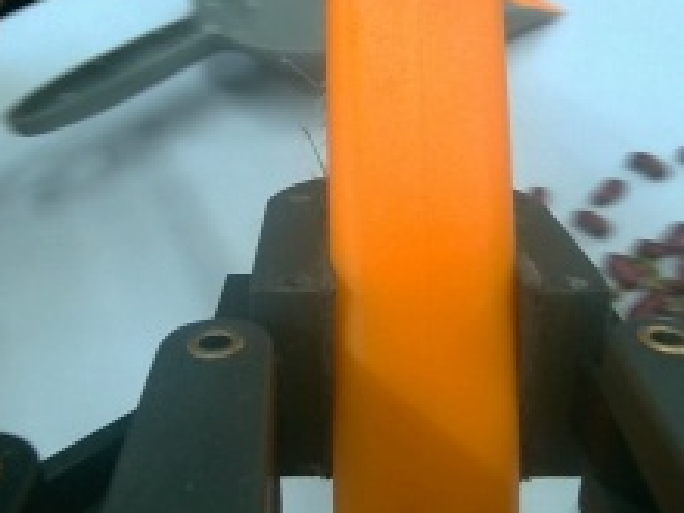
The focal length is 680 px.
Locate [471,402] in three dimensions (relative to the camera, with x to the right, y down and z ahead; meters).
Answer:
(0.015, 0.017, 0.078)

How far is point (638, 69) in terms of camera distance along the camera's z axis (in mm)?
293

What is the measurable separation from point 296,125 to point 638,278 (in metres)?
0.17

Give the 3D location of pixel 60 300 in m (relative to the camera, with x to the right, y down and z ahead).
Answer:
(-0.117, 0.018, 0.281)

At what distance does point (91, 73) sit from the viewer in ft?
1.06

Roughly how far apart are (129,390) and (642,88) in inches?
9.49

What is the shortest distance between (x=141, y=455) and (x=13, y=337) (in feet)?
0.81

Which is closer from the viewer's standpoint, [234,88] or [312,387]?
[312,387]

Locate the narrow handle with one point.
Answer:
[418, 259]

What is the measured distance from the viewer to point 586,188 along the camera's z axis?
0.26 meters

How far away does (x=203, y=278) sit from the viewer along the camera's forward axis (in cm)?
27.1

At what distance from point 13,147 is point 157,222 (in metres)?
0.12

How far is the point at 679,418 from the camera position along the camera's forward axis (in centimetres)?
6.2

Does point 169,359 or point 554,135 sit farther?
point 554,135

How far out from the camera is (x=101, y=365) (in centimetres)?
25.5

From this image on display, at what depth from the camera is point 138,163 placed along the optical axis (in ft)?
1.08

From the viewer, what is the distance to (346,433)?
79mm

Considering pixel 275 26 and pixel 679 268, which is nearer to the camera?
pixel 679 268
